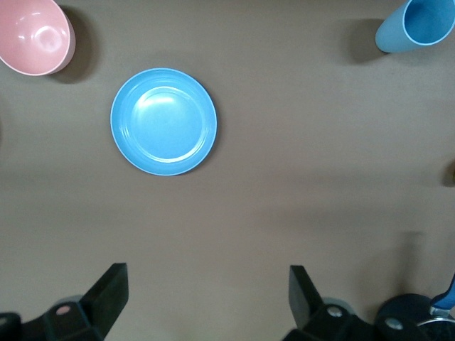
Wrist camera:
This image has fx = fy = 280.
(1) Tell me if the blue plate at (x=163, y=116) would slide into a 0.4 m opening without touching the sides.
Solution: yes
(2) distance camera the pink bowl at (x=37, y=32)
In m, please.
Solution: 0.50 m
